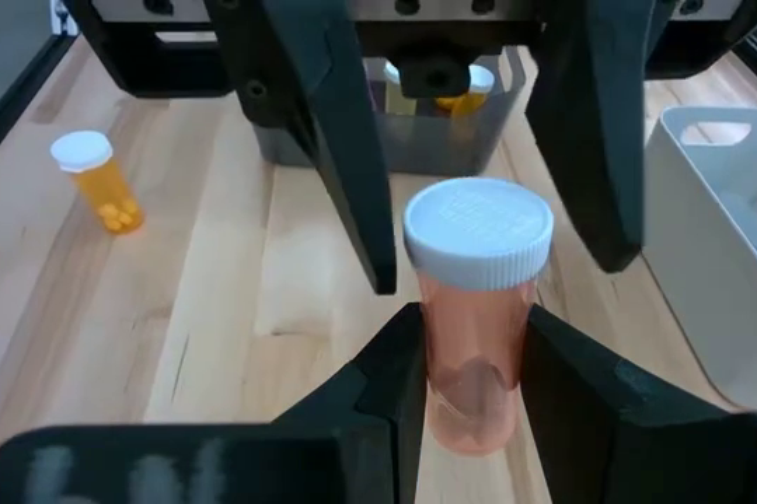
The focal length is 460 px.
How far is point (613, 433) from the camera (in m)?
0.060
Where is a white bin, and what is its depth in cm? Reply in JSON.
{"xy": [714, 221], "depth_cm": 25.6}
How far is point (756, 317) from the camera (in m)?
0.233
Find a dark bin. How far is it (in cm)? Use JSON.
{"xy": [440, 146], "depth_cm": 32.8}
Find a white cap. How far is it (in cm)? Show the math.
Location: (477, 219)
Edge pixels: (404, 233), (551, 233)
Size in the image = 551 − 404 = 147 px
Physical size ≈ 2.5 cm
Distance from the camera = focal length × physical size / size in the image = 460 × 2.5 / 147 = 7.8 cm
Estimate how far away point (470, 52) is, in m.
0.140
